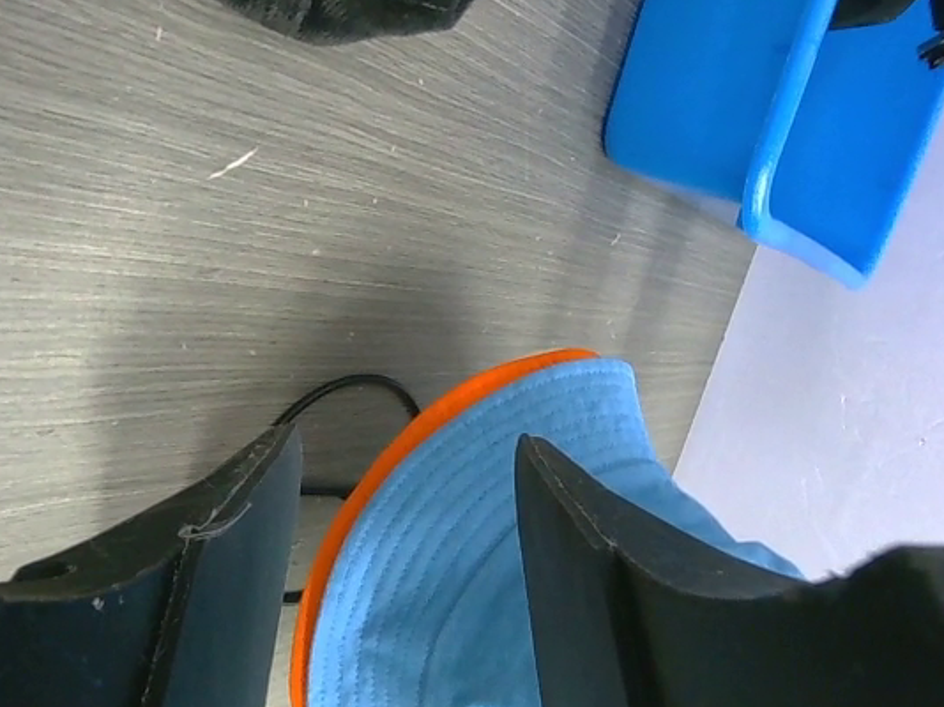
Would a line sliding down from the top of the photo reach the blue hat at column 412, row 676 before the orange brim at column 479, row 387?

no

Calling sorted(objects, key=lambda o: o.y) on pixel coordinates with y pointing down, which is first, the orange brim at column 479, row 387 or the blue hat at column 412, row 676?

the orange brim

